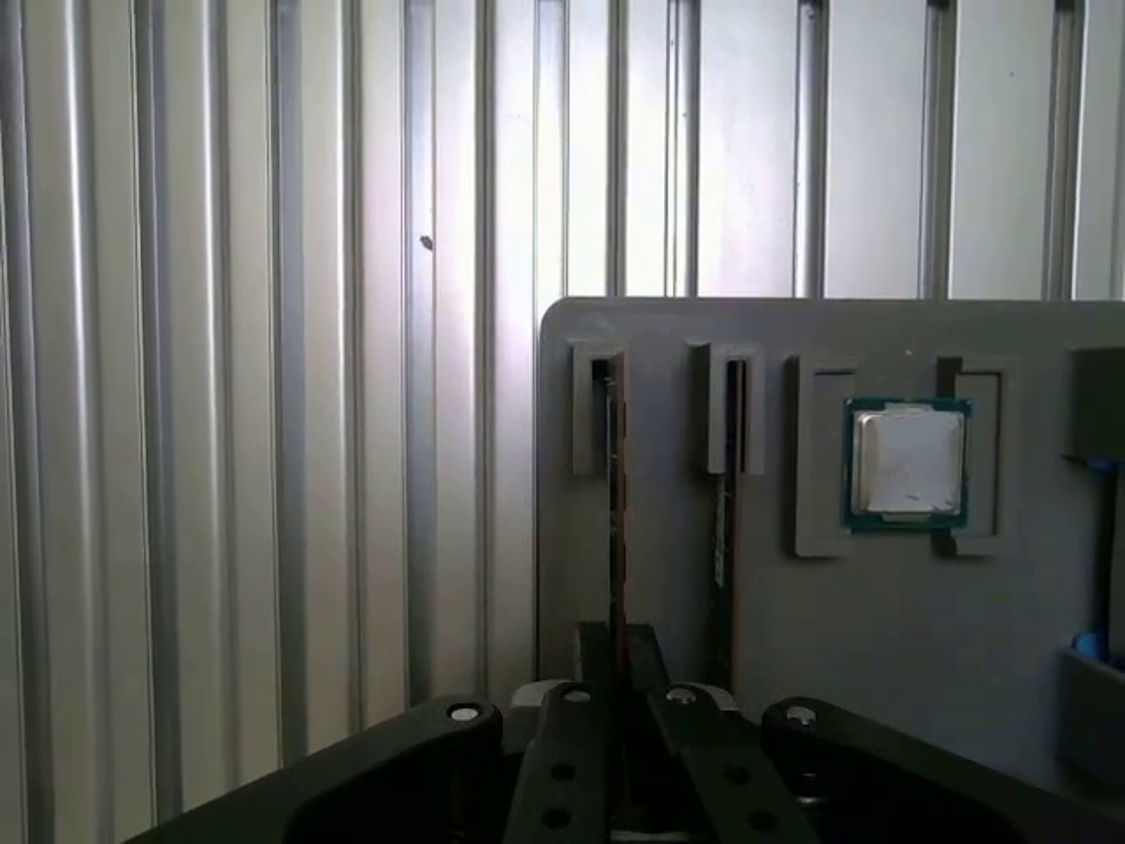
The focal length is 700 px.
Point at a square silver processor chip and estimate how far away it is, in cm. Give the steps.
Position in the image: (907, 449)
Opposite edges: (906, 520), (910, 406)
Size in pixels = √((910 − 906)² + (520 − 406)²) = 114 px
Actual size ≈ 3.2 cm
Depth = focal length × actual size / size in pixels = 700 × 3.2 / 114 = 19.6 cm
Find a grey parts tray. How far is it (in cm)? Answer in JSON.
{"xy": [927, 632], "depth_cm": 20.7}
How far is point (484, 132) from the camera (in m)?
0.204
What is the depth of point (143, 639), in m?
0.211
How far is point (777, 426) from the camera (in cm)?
20.0
